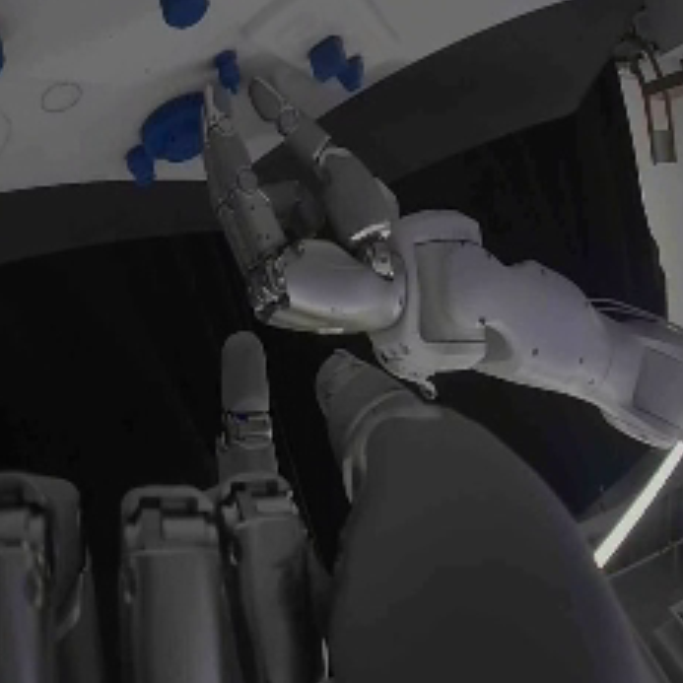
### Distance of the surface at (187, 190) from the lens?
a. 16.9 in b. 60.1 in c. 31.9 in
a.

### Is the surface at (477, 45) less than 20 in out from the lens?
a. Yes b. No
a.

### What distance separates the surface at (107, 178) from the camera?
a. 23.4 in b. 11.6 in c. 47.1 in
b.

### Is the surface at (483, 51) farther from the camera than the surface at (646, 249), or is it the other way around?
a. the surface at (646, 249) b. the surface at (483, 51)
a.

